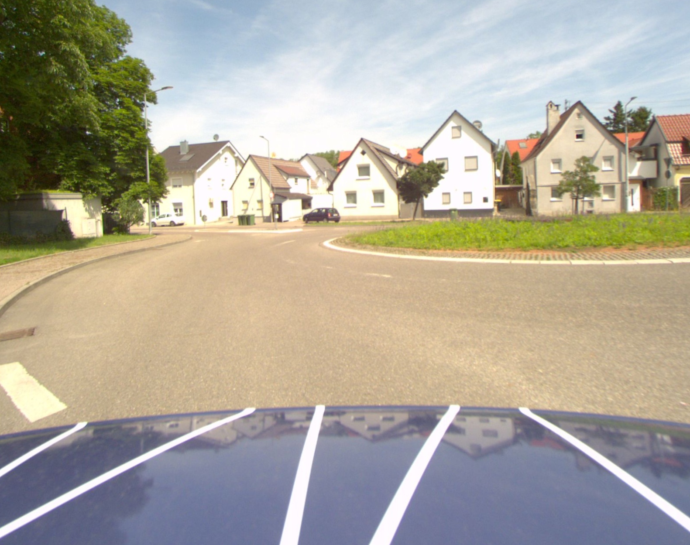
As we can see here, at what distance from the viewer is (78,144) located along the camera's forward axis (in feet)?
64.9

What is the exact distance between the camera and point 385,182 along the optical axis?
35558 mm

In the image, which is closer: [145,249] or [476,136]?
[145,249]

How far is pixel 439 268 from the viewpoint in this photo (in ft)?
28.1

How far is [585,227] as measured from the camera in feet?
38.7

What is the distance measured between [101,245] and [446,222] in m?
14.5

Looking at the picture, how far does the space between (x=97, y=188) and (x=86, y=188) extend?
1.70ft

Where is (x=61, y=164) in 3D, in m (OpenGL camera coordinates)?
(-14.96, 5.63, -19.43)

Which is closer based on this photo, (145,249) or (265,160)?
(145,249)

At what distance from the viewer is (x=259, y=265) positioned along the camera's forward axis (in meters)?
10.7

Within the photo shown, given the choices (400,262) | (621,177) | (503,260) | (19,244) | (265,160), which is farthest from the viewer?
(265,160)

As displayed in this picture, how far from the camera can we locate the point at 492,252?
9649 mm

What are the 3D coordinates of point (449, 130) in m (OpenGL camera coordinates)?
(8.89, 12.19, -33.15)

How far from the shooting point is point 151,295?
776 cm

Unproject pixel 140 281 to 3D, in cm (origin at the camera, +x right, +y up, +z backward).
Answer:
(-492, -20, -938)

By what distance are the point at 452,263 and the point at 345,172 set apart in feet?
96.3

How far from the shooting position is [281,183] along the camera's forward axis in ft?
134

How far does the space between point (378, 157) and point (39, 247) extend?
87.6 ft

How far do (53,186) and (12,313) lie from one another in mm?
18441

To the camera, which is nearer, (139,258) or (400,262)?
(400,262)

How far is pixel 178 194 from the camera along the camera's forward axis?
4283 centimetres

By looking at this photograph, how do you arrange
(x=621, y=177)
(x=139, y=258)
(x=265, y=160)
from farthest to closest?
(x=265, y=160) > (x=621, y=177) > (x=139, y=258)

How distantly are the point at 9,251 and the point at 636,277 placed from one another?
18.6 m
